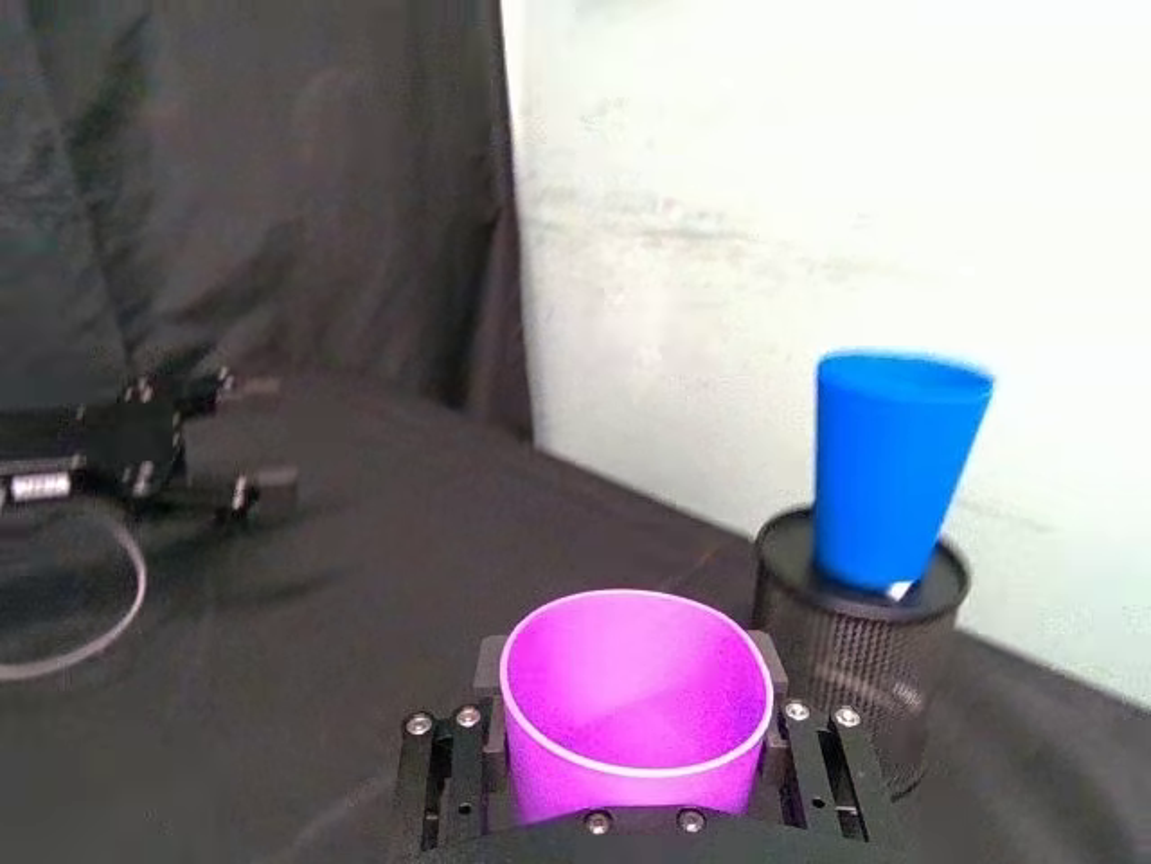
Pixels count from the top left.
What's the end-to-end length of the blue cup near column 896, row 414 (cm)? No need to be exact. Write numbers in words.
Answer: ten centimetres
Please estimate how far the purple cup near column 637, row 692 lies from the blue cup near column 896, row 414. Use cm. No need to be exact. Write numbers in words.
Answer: fourteen centimetres
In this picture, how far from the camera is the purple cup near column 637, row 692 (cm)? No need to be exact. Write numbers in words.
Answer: sixteen centimetres
